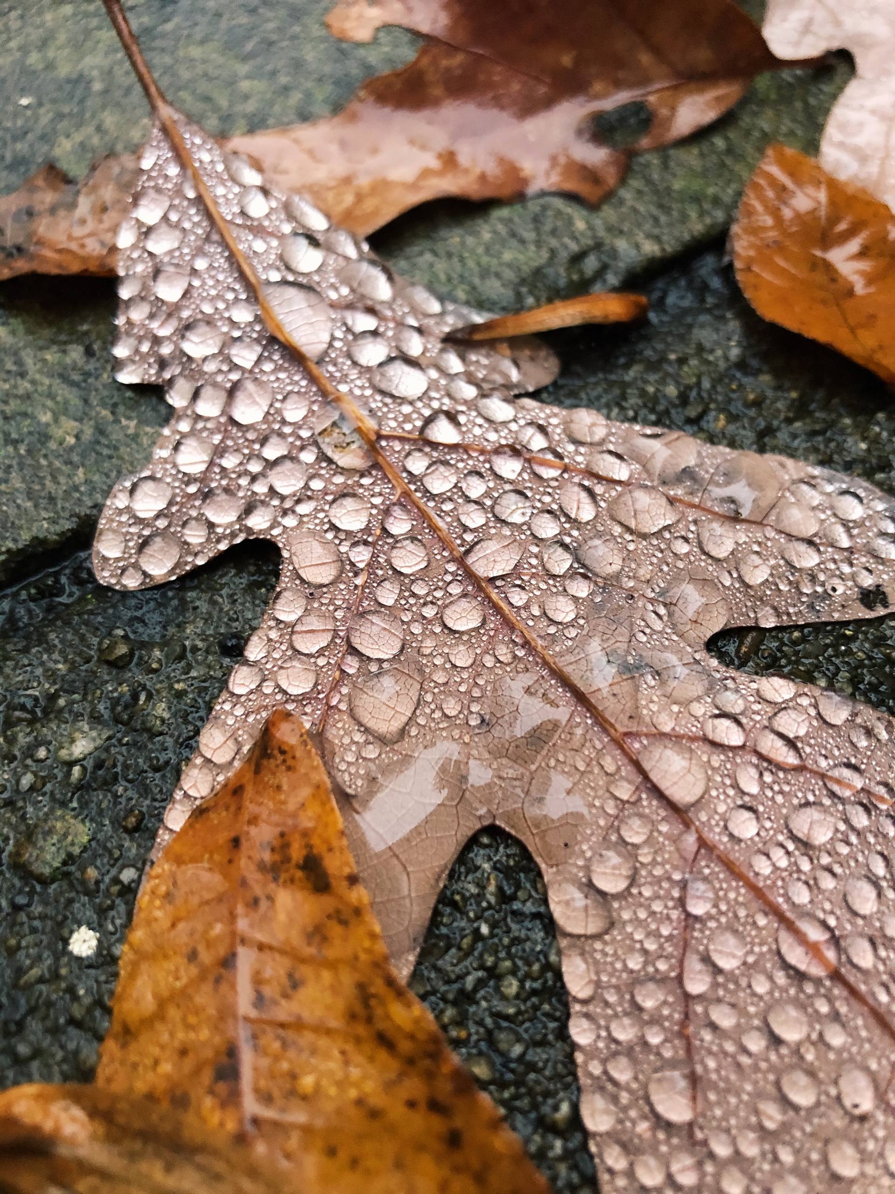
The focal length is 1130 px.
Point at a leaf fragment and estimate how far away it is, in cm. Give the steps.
Pixel: (559, 316)
Opposite edges: (449, 338), (647, 302)
Apparent size = sqrt((647 - 449)**2 + (338 - 302)**2) = 201 px
True size ~ 2.6 cm
Depth = focal length * true size / apparent size = 1130 * 2.6 / 201 = 14.6 cm
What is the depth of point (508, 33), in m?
0.154
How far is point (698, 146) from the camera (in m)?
0.164
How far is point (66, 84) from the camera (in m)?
0.158
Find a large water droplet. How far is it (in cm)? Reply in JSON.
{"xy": [302, 315], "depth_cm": 13.3}
